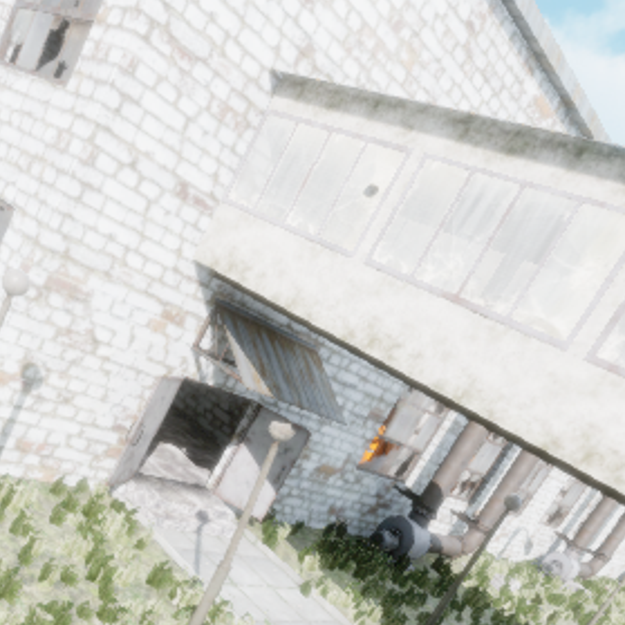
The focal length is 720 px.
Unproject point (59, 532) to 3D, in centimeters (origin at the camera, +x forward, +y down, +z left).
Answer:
(1004, 328, 382)

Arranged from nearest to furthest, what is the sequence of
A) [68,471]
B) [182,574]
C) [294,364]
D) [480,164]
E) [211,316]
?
1. [480,164]
2. [182,574]
3. [68,471]
4. [211,316]
5. [294,364]

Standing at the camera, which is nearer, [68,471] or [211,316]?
[68,471]

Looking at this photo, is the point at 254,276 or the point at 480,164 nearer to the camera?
the point at 480,164

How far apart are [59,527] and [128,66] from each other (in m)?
6.61

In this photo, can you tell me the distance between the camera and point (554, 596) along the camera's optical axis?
2444 centimetres

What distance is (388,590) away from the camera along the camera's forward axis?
1509cm

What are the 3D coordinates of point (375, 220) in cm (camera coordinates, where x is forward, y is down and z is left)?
(1029, -111, -76)

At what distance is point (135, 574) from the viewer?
31.0 feet

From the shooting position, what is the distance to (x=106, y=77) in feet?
34.0

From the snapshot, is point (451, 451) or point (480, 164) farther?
point (451, 451)

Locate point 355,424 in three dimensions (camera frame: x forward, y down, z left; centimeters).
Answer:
(1733, 274, -98)

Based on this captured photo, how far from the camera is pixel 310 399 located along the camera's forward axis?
13.5 meters

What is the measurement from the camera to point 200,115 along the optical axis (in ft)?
37.5

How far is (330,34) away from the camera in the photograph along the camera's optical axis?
1266cm

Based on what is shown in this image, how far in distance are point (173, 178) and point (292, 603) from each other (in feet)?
24.5

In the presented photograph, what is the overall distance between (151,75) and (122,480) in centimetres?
654

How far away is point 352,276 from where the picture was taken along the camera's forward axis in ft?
33.4

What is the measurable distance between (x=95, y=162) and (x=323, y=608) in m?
8.63

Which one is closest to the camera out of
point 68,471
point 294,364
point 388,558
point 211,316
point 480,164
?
point 480,164

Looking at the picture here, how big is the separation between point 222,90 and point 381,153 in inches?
154

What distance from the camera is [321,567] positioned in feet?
49.4

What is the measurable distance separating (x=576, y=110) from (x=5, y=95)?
12.1m
